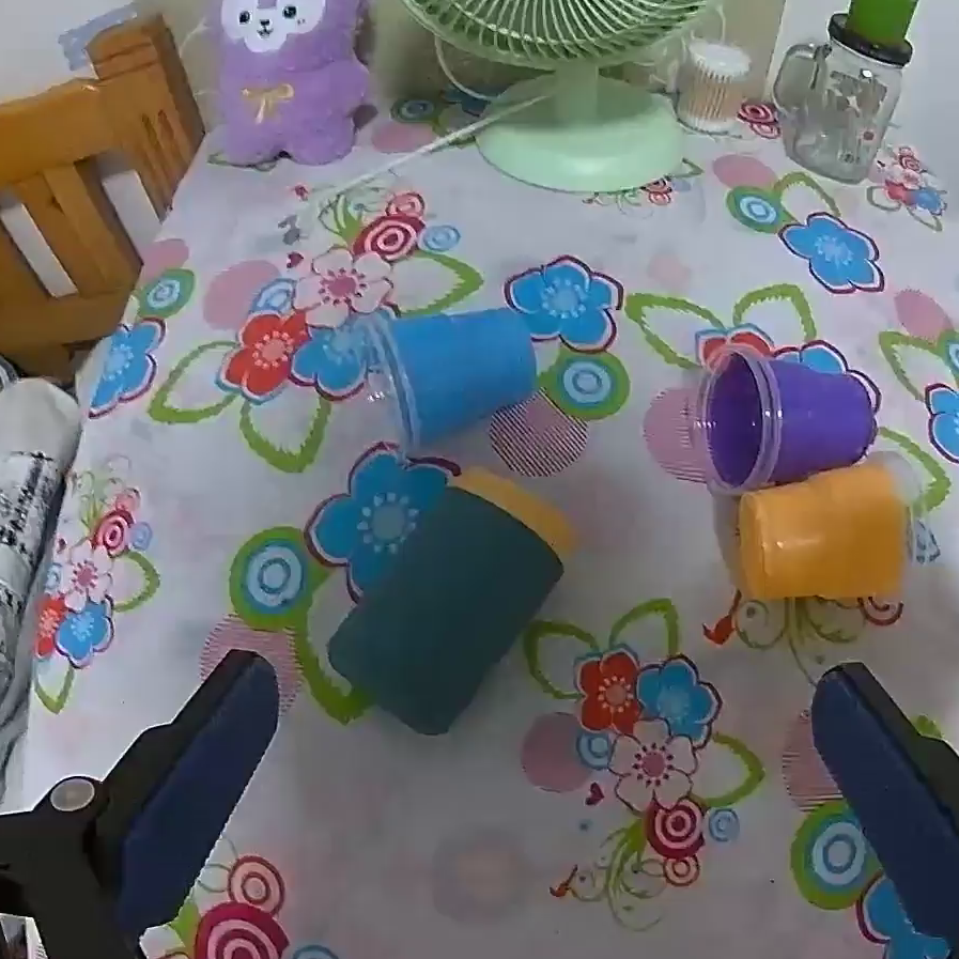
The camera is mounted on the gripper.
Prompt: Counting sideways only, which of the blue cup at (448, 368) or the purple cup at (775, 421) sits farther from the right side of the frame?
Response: The blue cup.

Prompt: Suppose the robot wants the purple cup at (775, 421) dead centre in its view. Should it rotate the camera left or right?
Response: Right.

